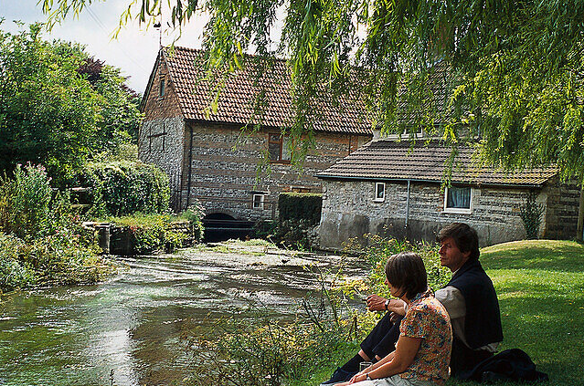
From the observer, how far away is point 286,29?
6099mm

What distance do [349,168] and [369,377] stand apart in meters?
22.7

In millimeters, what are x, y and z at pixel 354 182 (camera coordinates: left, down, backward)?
(-2234, -351, -27736)

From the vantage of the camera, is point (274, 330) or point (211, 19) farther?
point (274, 330)

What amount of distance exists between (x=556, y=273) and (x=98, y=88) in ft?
55.0

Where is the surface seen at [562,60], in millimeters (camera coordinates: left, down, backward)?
(-2500, -1222, -7318)

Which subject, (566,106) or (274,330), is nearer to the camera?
(274,330)

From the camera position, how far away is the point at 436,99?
870 centimetres

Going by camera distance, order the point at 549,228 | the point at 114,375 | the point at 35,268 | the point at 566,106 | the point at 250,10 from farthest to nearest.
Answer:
the point at 549,228
the point at 35,268
the point at 566,106
the point at 114,375
the point at 250,10

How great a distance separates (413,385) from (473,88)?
12.4ft

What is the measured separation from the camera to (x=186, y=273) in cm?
1851

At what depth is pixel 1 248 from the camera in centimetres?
1482

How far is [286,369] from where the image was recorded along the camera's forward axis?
25.6 ft

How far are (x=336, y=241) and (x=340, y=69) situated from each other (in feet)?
71.4

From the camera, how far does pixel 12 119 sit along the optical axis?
21.2 m

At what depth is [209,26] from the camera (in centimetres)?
625

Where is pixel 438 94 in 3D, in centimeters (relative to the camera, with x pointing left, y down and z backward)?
(-187, -126, -999)

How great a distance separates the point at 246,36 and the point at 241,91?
1097 inches

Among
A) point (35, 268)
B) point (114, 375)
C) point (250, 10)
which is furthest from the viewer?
point (35, 268)

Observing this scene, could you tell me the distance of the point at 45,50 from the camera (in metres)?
22.2

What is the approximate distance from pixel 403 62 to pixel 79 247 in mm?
13026

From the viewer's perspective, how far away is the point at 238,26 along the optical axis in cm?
608

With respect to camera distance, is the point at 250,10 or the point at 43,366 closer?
the point at 250,10
